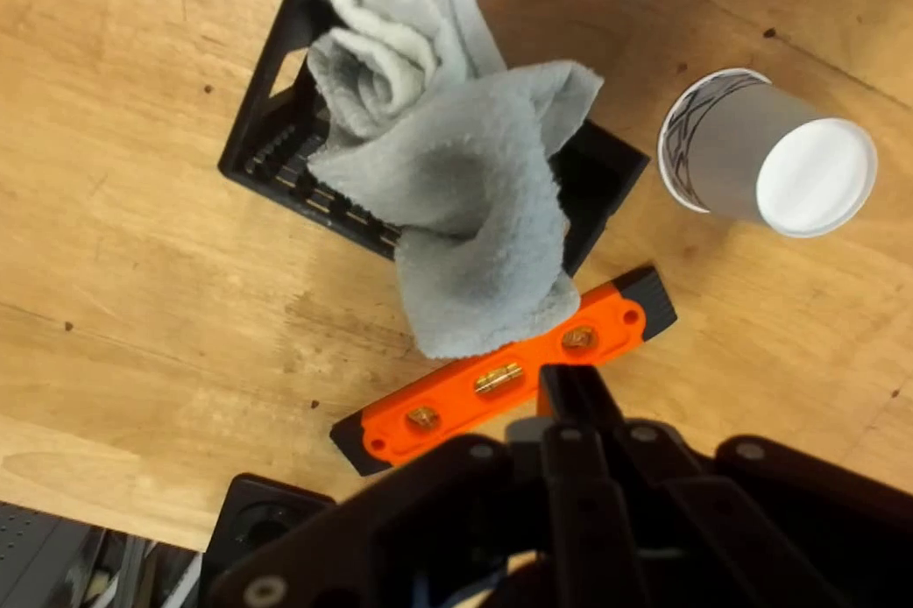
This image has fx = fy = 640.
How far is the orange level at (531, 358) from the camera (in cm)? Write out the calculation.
Real size ≈ 22.7 cm
Edge pixels: (343, 453), (665, 292)
Apparent size = √((665 - 343)² + (453 - 292)²) = 360 px
Distance = focal length · real size / apparent size = 640 · 22.7 / 360 = 40.4 cm
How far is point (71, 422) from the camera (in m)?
0.41
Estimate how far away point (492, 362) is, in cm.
39.5
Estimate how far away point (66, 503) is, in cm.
44.1
